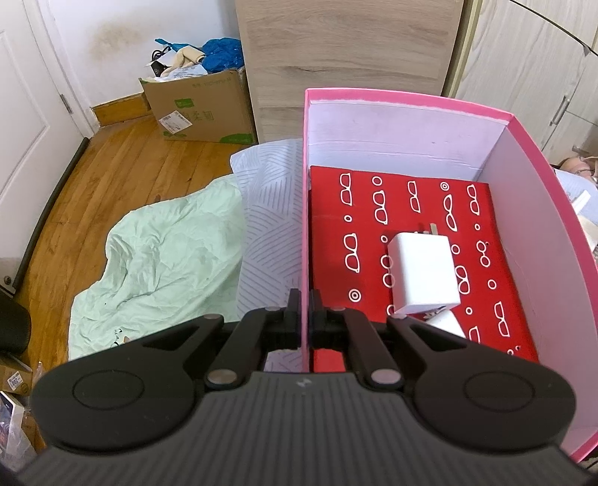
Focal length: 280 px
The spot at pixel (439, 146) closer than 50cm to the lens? Yes.
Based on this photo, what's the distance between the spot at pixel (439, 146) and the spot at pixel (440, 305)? 15.5cm.
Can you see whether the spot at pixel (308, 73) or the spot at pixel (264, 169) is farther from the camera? The spot at pixel (308, 73).
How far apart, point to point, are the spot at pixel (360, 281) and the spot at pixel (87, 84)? 136.0cm.
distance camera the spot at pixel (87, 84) 82.6cm.
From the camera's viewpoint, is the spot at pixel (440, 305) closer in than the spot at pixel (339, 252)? Yes.
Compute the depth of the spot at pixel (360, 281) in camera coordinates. 20.2cm.
